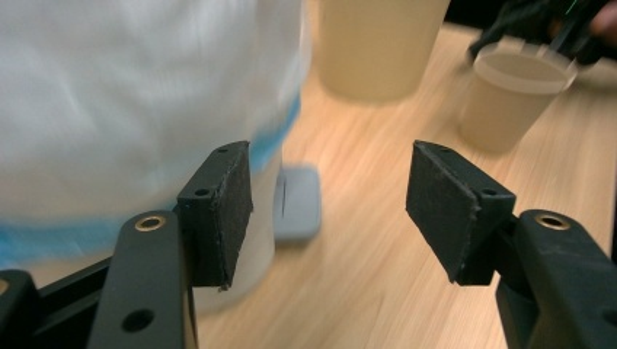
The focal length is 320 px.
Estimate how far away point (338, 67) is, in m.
0.358
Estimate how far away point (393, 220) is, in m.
0.263
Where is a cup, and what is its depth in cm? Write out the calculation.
Location: (523, 74)
Edge pixels: (475, 62), (537, 118)
Apparent size = √((537 - 475)² + (118 - 62)²) = 84 px
Actual size ≈ 7.4 cm
Depth = focal length × actual size / apparent size = 320 × 7.4 / 84 = 28.2 cm
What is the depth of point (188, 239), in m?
0.076
